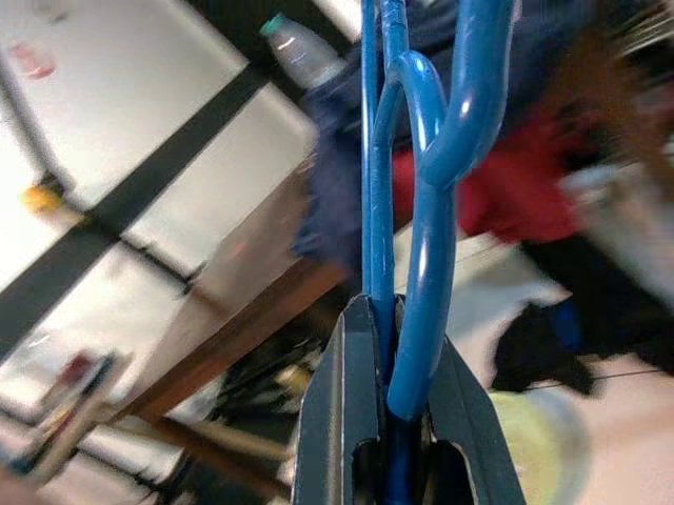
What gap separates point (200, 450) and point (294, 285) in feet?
2.307

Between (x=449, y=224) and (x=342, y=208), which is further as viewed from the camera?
(x=342, y=208)

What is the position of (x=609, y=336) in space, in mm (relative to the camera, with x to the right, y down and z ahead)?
(532, 174, 813)

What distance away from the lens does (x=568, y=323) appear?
0.890 meters

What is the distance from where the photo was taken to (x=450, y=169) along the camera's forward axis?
0.194 feet

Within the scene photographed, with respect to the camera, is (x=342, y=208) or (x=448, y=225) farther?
(x=342, y=208)

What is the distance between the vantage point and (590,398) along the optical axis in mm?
844

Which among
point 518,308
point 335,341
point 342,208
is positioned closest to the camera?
point 335,341

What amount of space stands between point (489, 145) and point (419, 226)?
0.015 meters

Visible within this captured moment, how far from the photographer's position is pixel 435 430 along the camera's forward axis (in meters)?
0.066

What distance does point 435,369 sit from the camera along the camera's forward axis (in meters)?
0.069

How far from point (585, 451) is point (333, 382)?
3.038 feet

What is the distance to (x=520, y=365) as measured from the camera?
0.948m

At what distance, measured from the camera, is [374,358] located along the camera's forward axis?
0.078 meters

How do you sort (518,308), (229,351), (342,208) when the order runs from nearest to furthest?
1. (342,208)
2. (229,351)
3. (518,308)

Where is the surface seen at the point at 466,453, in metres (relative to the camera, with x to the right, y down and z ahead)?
(0.020, 0.031, 0.064)

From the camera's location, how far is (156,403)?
0.854 m

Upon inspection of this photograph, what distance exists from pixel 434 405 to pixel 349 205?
0.468 m

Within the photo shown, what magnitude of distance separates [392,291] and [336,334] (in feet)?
0.059

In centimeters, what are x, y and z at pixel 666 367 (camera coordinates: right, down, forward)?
(60.7, 22.2, 76.9)

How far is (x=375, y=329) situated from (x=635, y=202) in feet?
3.448

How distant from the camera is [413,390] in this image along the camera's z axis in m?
0.067

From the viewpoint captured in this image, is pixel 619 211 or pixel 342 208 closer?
pixel 342 208
